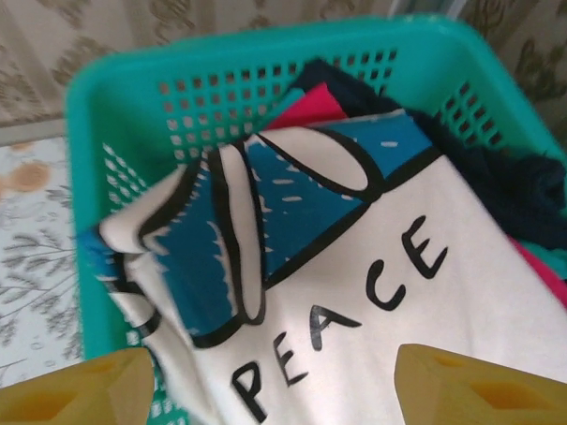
Panning which way, left or right, would be a mistake if you want the dark shirt @ 515,183 centred in the shot?
Left
Pulling the dark shirt @ 515,183 to centre it in the picture: is the trailing edge its right or left side?
Right
